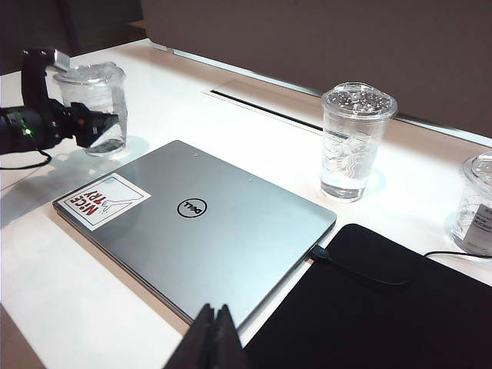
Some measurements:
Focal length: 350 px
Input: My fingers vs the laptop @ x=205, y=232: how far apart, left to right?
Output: left: 53 millimeters
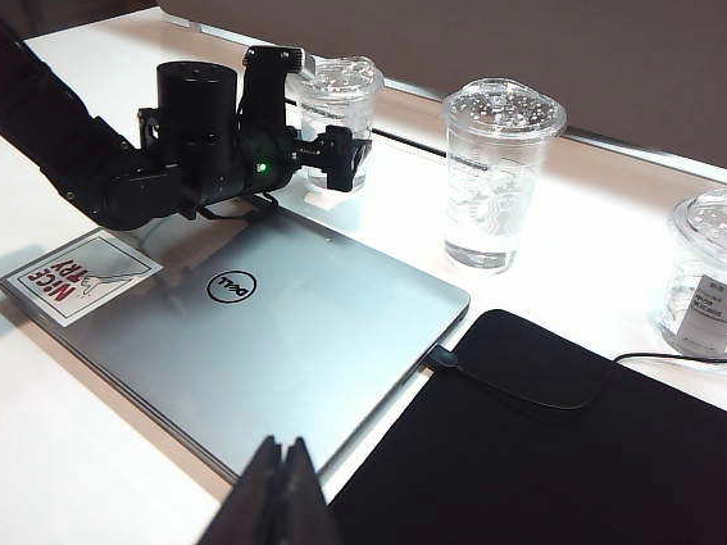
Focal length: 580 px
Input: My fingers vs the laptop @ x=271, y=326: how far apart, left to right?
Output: left: 51 millimeters
